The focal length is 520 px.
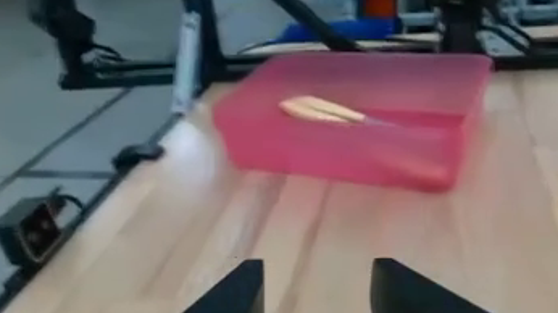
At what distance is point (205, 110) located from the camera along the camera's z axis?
0.708 meters

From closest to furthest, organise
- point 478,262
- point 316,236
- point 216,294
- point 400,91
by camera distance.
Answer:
point 216,294
point 478,262
point 316,236
point 400,91

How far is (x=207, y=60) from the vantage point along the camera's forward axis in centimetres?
78.4

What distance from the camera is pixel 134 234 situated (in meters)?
0.466

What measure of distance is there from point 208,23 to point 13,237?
0.447m

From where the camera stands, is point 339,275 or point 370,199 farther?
point 370,199

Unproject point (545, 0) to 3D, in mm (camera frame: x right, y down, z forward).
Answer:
(1069, -621, 2151)

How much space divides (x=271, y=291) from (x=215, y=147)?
258 millimetres

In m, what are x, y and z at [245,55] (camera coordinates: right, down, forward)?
(-0.053, -0.156, 0.827)

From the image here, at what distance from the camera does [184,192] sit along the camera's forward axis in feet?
1.712

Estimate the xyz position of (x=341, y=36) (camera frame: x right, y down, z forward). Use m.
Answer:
(0.085, -0.164, 0.734)

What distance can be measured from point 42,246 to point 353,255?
10.47 inches

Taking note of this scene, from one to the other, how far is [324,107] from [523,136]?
0.210 meters

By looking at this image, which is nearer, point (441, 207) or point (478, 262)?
point (478, 262)

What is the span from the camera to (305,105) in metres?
0.623

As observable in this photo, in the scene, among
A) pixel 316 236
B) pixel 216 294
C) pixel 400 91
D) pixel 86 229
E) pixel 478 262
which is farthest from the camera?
pixel 400 91

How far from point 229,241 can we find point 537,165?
29.2 centimetres

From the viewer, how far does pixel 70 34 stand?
809mm

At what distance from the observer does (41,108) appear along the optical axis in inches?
122.56

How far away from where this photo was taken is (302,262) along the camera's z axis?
40.5 cm

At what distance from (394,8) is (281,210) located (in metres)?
2.354

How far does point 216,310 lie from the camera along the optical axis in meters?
0.077
